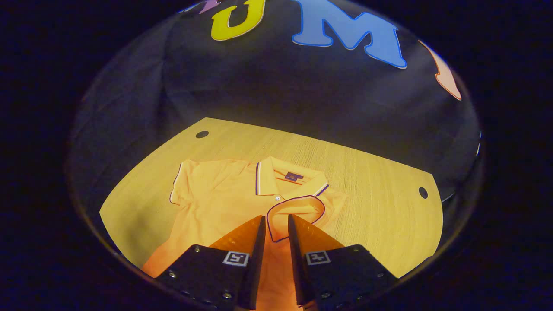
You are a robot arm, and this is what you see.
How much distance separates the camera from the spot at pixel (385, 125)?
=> 33.8 centimeters
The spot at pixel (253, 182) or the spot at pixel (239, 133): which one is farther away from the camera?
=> the spot at pixel (239, 133)
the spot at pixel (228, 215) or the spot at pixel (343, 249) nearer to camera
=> the spot at pixel (343, 249)
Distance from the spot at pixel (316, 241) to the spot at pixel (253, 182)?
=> 23.1 centimeters
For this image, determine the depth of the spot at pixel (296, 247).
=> 8.4 centimeters
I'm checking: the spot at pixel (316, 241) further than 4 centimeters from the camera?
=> yes
